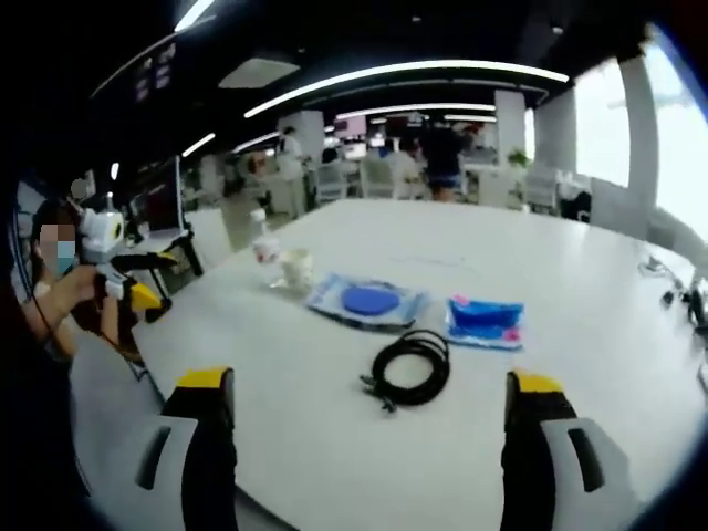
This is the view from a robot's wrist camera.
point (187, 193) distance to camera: 4.09 m
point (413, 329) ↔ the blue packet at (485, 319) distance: 0.12 m
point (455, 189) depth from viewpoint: 2.69 m
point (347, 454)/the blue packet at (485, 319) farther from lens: the blue packet at (485, 319)
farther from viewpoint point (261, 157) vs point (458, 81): point (261, 157)
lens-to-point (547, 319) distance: 0.33 m
